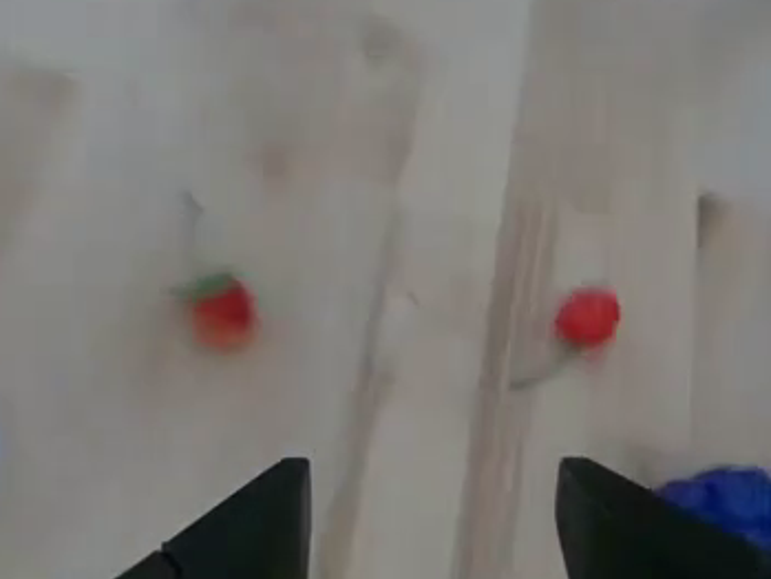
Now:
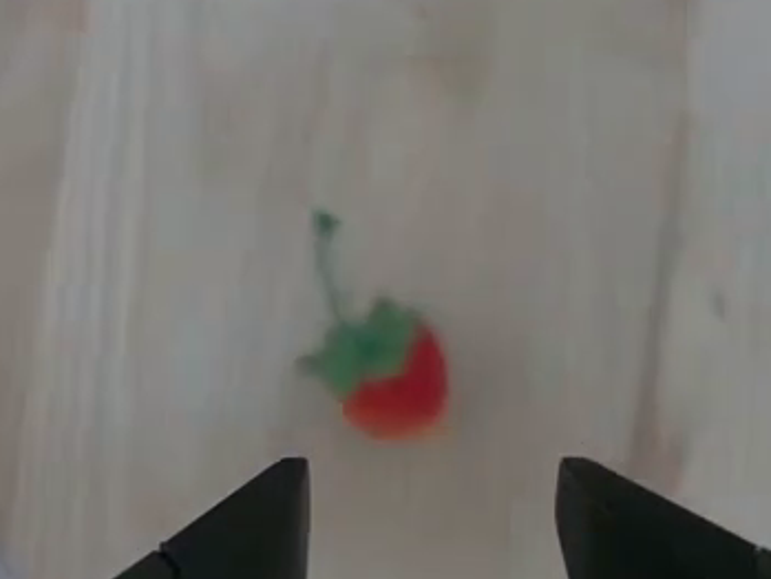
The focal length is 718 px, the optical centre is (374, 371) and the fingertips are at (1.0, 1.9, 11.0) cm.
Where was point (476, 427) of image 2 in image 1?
[268, 347]
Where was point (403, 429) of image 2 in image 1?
[224, 338]
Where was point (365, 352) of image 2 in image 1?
[203, 285]
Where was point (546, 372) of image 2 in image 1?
[312, 323]
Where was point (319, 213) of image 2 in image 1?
[188, 194]
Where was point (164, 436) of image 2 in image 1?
[70, 323]
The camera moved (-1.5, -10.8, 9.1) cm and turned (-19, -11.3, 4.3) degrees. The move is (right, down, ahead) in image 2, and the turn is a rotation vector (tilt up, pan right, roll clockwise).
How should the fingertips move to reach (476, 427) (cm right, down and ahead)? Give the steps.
In image 1: (268, 347)
Lens distortion: small
Corrected for the turn = (268, 347) rotated by (19, 11.3, -4.3) degrees = (398, 101)
Shift in y = 101 - 427 = -326 px
Pixels from centre = 101 - 371 = -270 px
Depth = (focal length * move down - pixels from centre * move ahead) / shift = (718 * (-10.8) - (-270) * 9.1) / (-326) = (-7754.4 - (-2457)) / (-326) = -5297.4 / (-326) = 16.2 cm
Right of the camera = (x - centre x) * depth / focal length = (476 - 374) * 16.2 / 718 = 2.3 cm
Down from the camera = (y - centre y) * depth / focal length = (427 - 371) * 16.2 / 718 = 1.3 cm
From the fingertips = (right, down, depth) - fingertips = (2.3, 1.3, 16.2) - (1.0, 1.9, 11.0) = (1.3, -0.6, 5.2) cm
Between the fingers? no
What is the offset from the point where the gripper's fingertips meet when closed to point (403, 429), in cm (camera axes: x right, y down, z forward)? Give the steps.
In image 1: (224, 338)
Lens distortion: small
Corrected for the turn = (224, 338) rotated by (19, 11.3, -4.3) degrees = (352, 96)
Shift in y = 96 - 429 = -333 px
Pixels from centre = 96 - 371 = -275 px
Depth = (focal length * move down - pixels from centre * move ahead) / shift = (718 * (-10.8) - (-275) * 9.1) / (-333) = (-7754.4 - (-2502.5)) / (-333) = -5251.9 / (-333) = 15.8 cm
Right of the camera = (x - centre x) * depth / focal length = (403 - 374) * 15.8 / 718 = 0.6 cm
Down from the camera = (y - centre y) * depth / focal length = (429 - 371) * 15.8 / 718 = 1.3 cm
From the fingertips = (right, down, depth) - fingertips = (0.6, 1.3, 15.8) - (1.0, 1.9, 11.0) = (-0.4, -0.6, 4.8) cm
Between the fingers? no
